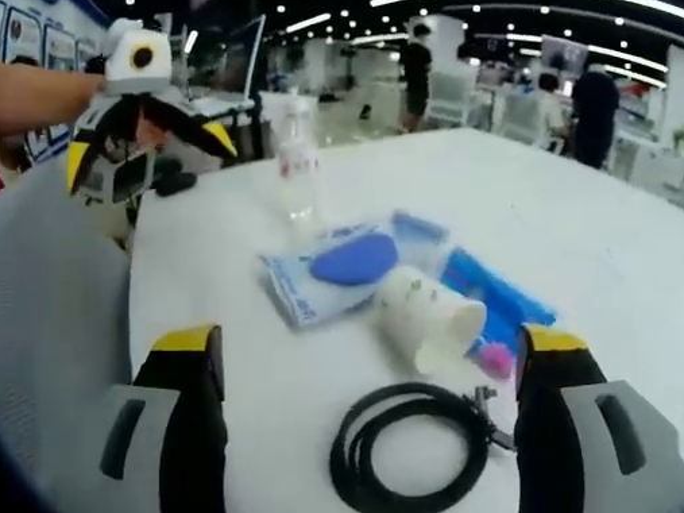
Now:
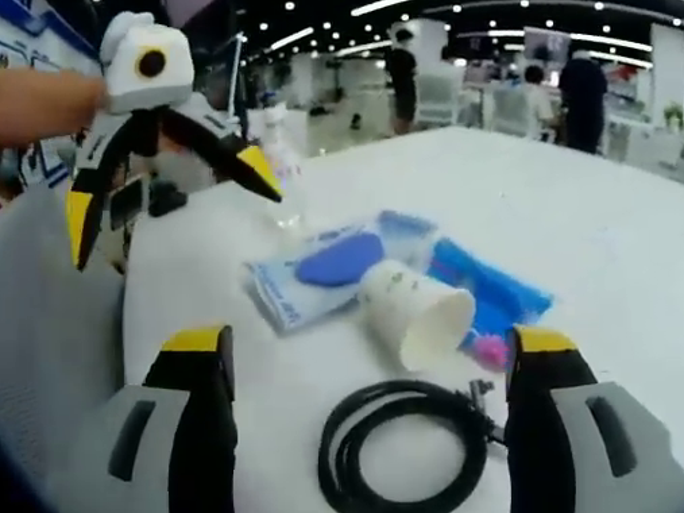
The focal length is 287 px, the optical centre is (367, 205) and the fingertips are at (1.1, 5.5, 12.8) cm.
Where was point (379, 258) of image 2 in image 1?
[394, 262]
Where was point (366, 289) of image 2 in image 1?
[383, 294]
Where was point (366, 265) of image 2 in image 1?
[382, 268]
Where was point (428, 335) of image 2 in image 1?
[441, 342]
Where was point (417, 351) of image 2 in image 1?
[430, 357]
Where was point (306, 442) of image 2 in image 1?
[319, 438]
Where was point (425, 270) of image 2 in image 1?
[439, 277]
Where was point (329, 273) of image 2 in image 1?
[344, 271]
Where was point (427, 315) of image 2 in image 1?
[443, 325]
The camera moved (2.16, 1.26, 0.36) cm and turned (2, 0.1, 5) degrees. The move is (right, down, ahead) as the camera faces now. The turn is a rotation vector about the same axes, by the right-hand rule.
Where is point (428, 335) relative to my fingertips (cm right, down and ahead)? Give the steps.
Same point in image 1: (441, 342)
Lens distortion: too large to triangulate
Estimated depth ≈ 18.6 cm
Right of the camera ≈ 4.3 cm
Down from the camera ≈ 9.3 cm
From the fingertips = (right, down, depth) − fingertips = (4.3, 9.3, 18.6) − (1.1, 5.5, 12.8) = (3.2, 3.8, 5.8) cm
Would closing now pinch that exact spot? no
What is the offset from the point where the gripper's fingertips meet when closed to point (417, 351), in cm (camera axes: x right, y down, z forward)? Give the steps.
Same point in image 1: (430, 357)
Lens distortion: too large to triangulate
Estimated depth ≈ 18.4 cm
Right of the camera ≈ 3.6 cm
Down from the camera ≈ 10.5 cm
From the fingertips = (right, down, depth) − fingertips = (3.6, 10.5, 18.4) − (1.1, 5.5, 12.8) = (2.5, 5.0, 5.6) cm
Would closing now pinch that exact spot? no
